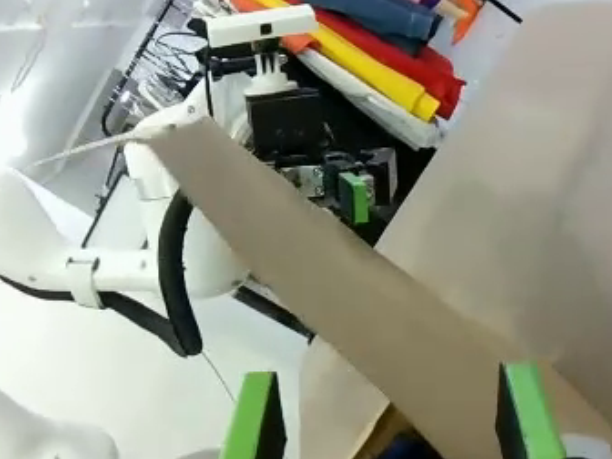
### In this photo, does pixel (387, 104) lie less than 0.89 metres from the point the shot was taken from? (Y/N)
N

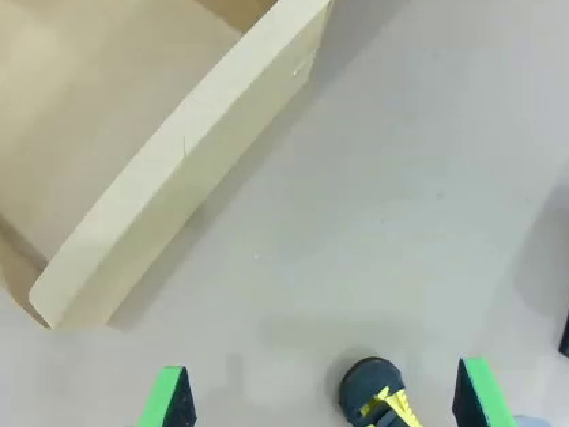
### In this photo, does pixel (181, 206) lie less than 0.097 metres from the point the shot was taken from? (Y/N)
N

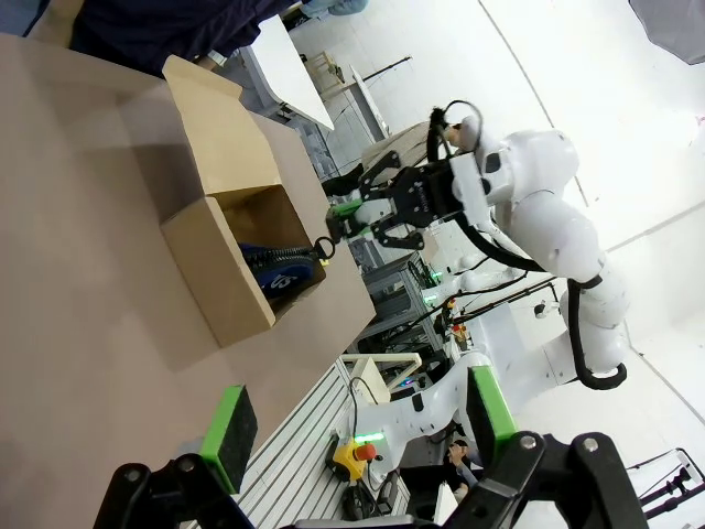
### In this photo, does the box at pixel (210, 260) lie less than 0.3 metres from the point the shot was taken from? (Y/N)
N

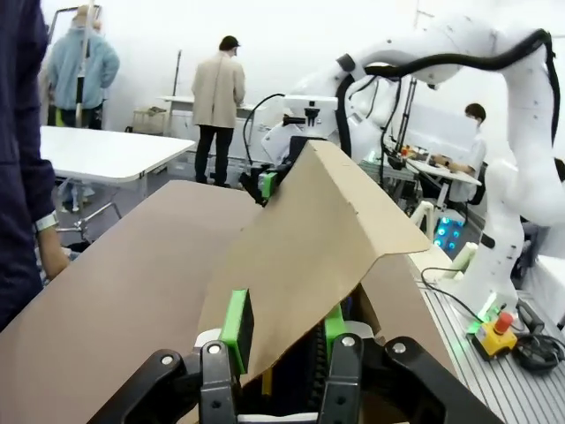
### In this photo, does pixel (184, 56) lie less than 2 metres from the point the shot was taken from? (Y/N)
N

